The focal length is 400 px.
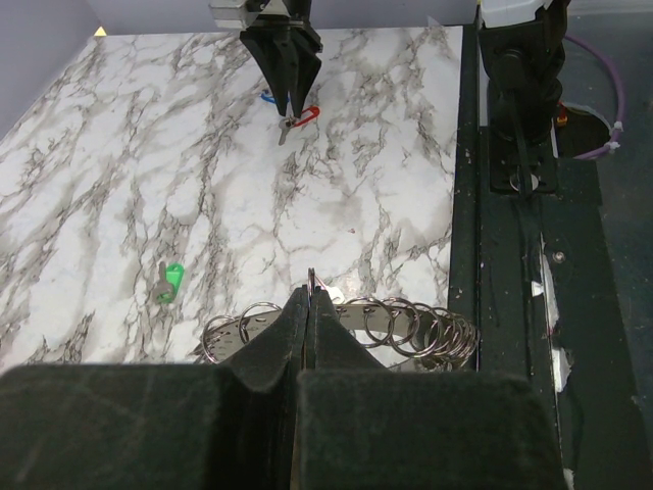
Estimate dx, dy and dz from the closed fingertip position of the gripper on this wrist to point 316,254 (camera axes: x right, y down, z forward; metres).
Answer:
(-0.007, -0.013, 0.292)

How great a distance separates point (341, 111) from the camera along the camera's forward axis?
0.564m

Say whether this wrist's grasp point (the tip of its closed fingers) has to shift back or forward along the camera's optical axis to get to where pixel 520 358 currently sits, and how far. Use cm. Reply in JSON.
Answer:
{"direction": "forward", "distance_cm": 20.4}

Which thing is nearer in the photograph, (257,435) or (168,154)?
(257,435)

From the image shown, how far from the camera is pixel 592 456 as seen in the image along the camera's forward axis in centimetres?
30.5

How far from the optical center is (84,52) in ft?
2.500

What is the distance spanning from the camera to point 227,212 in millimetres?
492

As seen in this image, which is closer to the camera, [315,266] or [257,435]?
[257,435]

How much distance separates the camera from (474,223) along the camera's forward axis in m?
0.441

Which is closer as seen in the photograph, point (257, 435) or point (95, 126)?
point (257, 435)

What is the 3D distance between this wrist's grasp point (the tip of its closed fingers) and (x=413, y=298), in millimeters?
266

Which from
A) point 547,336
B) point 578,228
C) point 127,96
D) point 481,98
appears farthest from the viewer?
point 127,96

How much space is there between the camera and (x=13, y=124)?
2.194 feet

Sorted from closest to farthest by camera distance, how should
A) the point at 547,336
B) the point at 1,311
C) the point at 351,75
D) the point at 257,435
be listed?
the point at 257,435
the point at 547,336
the point at 1,311
the point at 351,75

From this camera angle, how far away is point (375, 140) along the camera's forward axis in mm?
524

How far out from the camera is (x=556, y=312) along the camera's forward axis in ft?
1.207

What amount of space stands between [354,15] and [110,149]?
1.535ft

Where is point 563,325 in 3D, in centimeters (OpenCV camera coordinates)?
(21.4, 6.9, 36.1)

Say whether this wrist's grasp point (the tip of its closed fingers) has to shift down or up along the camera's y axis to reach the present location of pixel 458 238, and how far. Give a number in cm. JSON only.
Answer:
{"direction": "up", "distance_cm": 3.1}

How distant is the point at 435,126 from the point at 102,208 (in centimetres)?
45.3

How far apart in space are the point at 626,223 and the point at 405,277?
0.235 metres

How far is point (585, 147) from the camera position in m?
0.473

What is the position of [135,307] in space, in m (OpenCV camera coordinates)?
(-0.213, 0.064, 0.437)

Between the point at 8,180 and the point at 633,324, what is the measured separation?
802 millimetres

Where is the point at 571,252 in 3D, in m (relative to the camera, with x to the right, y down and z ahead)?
(0.243, 0.003, 0.397)

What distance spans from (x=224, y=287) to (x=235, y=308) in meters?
0.030
